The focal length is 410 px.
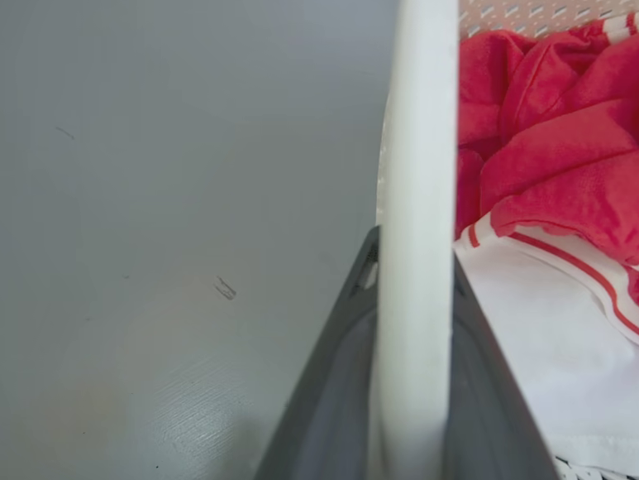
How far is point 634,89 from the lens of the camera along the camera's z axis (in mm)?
136

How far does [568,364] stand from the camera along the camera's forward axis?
0.141 m

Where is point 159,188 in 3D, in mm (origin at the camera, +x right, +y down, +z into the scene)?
(-106, -35, 287)

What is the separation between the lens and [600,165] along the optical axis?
12.9 centimetres

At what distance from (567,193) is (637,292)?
0.051 meters

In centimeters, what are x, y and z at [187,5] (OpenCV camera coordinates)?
(-9.4, -16.8, 29.3)

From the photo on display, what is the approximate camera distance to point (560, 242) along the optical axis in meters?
0.142

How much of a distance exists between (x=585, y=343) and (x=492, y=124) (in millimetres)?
102

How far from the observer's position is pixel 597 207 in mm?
127

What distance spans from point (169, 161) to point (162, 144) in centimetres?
1.3

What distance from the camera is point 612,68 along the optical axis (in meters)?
0.140

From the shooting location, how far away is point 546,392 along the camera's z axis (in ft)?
0.474

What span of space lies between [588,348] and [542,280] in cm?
3.1

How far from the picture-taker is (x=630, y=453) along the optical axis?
0.462ft

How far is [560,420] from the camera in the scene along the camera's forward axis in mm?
146

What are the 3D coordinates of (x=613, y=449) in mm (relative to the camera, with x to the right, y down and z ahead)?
(115, 84, 143)
